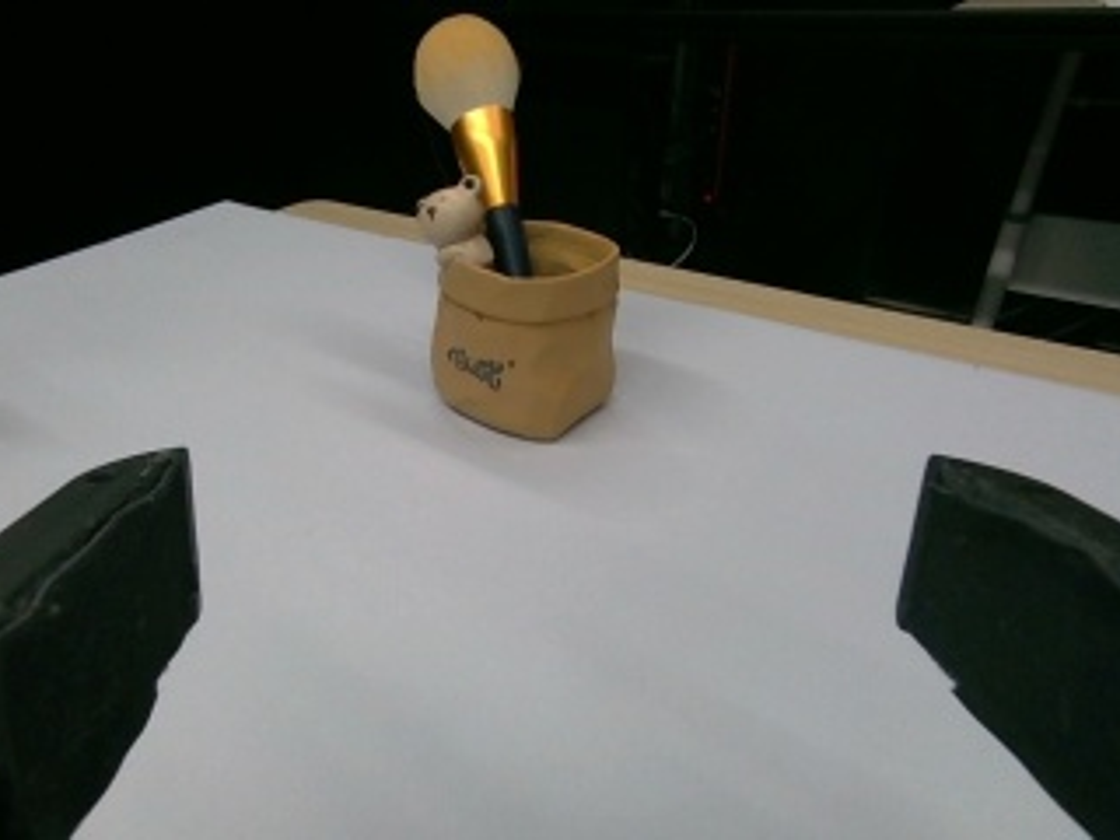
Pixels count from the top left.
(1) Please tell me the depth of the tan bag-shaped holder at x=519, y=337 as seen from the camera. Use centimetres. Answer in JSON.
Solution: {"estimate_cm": 31.0}
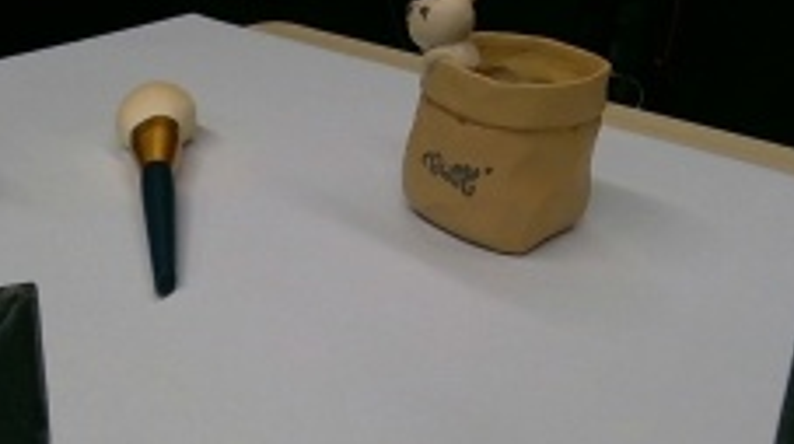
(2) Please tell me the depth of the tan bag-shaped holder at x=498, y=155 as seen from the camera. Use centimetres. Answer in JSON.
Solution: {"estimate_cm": 31.1}
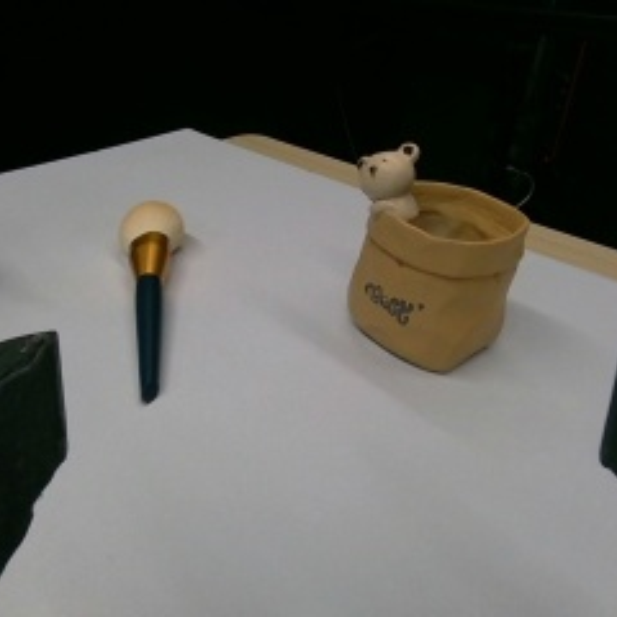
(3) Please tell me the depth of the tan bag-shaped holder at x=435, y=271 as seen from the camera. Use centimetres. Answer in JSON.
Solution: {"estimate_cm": 26.3}
